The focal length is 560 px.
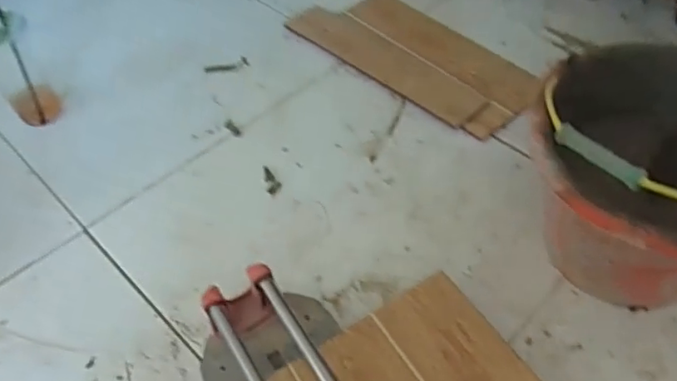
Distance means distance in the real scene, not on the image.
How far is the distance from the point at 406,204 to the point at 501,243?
0.134 metres

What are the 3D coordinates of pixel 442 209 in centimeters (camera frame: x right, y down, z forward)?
(13.9, 2.5, 73.4)

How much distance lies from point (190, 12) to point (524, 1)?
63.4cm

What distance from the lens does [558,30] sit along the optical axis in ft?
3.234

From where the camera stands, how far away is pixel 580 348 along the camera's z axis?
59.0 centimetres

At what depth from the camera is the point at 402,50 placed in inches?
36.37

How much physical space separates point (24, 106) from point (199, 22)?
0.327 meters

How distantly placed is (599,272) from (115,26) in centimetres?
91.9

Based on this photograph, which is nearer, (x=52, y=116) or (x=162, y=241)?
(x=162, y=241)

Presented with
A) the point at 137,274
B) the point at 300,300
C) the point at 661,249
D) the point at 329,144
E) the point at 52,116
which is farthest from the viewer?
the point at 52,116

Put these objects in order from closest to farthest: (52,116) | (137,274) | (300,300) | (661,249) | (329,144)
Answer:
(661,249) < (300,300) < (137,274) < (329,144) < (52,116)

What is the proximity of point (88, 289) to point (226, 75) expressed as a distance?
425 millimetres

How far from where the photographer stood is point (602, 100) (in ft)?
2.113

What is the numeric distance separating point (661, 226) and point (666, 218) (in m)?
0.014

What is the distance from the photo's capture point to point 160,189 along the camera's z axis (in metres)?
0.788

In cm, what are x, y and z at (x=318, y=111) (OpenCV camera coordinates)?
(-2.9, -12.0, 85.6)

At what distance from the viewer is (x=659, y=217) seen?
461 millimetres

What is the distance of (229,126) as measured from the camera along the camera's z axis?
874mm

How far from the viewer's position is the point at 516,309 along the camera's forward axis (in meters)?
0.627

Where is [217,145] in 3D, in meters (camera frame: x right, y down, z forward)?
(-0.178, -0.065, 0.843)

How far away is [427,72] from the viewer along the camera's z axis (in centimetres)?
88.3

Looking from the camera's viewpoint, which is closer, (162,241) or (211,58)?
(162,241)

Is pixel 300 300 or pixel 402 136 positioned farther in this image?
pixel 402 136
